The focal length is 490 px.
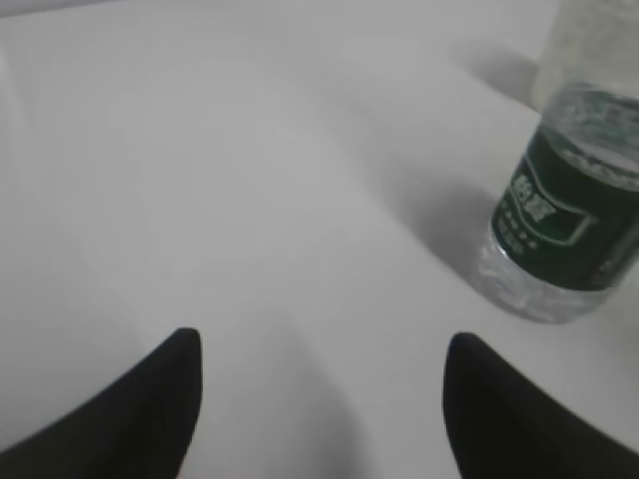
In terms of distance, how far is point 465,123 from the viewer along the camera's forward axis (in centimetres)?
32.5

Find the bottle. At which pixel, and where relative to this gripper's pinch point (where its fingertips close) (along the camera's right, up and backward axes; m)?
(569, 220), offset (0.084, 0.036, -0.052)

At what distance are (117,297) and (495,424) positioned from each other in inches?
6.40

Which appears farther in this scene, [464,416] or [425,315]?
[425,315]

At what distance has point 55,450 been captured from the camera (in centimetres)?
7.0

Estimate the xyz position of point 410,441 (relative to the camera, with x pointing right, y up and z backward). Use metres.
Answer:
(0.032, -0.076, -0.172)

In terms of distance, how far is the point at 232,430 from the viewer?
17.0 cm

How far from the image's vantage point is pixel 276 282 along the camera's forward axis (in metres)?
0.217

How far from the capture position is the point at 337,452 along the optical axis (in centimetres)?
16.7

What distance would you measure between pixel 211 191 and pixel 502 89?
23.3cm

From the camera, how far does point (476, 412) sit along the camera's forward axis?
0.101 m

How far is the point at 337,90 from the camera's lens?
345 mm

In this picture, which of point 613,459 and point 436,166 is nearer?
point 613,459

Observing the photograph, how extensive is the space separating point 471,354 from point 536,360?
0.111m

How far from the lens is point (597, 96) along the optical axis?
0.161 meters

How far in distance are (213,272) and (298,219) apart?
0.052m

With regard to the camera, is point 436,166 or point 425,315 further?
point 436,166

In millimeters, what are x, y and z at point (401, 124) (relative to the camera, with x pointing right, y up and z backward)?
(53, 64, -318)
